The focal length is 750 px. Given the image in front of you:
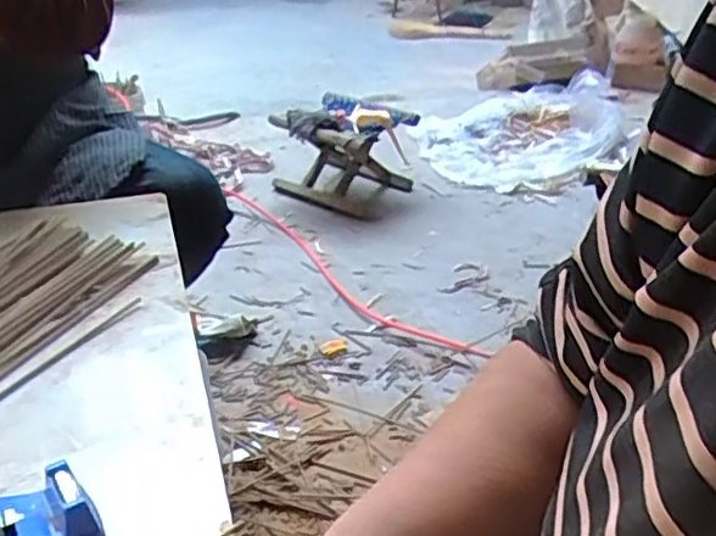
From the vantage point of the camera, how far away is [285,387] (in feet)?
3.83

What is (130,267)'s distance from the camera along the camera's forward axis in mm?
664

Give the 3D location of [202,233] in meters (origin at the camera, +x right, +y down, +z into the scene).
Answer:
(-0.181, -0.041, 0.874)

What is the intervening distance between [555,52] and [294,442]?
186.0 centimetres

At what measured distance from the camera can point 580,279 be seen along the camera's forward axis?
1.000 feet

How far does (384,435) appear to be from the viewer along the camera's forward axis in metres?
1.07

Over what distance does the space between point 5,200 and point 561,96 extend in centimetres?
167.7

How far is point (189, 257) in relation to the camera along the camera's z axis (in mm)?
863

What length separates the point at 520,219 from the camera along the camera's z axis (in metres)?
1.66

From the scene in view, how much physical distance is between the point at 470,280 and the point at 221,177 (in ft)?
2.21

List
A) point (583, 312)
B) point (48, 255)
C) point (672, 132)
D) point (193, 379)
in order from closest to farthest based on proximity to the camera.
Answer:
point (672, 132)
point (583, 312)
point (193, 379)
point (48, 255)

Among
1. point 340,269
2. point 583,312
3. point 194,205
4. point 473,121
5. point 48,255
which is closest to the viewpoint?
point 583,312

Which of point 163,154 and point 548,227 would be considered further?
point 548,227

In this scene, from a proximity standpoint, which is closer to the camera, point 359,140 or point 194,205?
point 194,205

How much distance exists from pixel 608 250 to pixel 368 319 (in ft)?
3.48

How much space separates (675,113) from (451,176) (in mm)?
1604

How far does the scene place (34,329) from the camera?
58.4 cm

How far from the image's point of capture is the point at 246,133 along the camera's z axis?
2.04 metres

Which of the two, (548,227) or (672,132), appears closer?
(672,132)

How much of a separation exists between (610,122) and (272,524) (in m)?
1.53

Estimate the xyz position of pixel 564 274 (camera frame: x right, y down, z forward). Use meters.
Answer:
(0.102, 0.003, 0.368)

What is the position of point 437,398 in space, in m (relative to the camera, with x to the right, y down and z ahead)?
(0.126, 0.206, 1.177)

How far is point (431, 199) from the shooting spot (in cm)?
176.0
